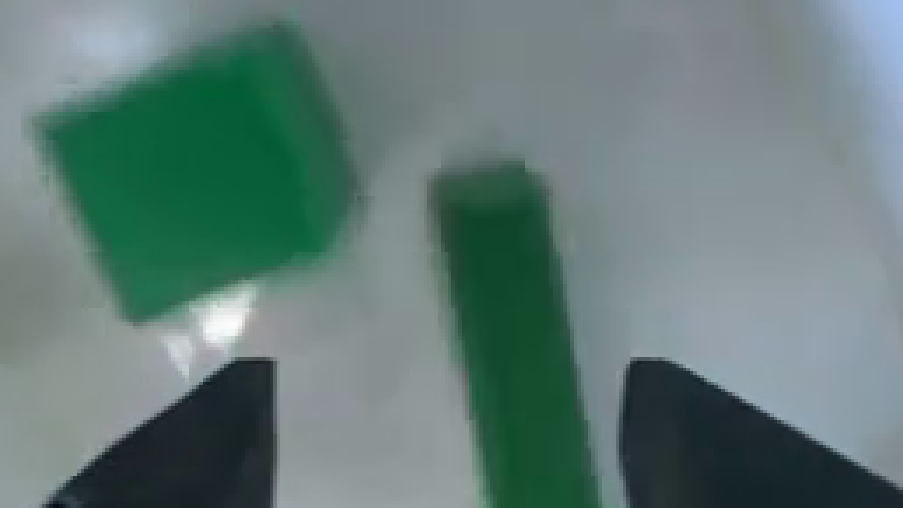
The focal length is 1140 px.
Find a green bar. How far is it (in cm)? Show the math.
Position in the image: (523, 439)
Opposite edges: (478, 452), (584, 433)
Apparent span = √((584 − 478)² + (452 − 433)²) = 108 px
Actual span ≈ 1.6 cm
Distance from the camera = focal length × actual span / apparent span = 1140 × 1.6 / 108 = 16.9 cm
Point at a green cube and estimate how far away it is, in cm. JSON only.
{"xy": [201, 173], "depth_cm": 14.3}
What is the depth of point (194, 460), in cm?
8.1
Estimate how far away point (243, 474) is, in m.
0.083
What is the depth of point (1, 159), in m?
0.177
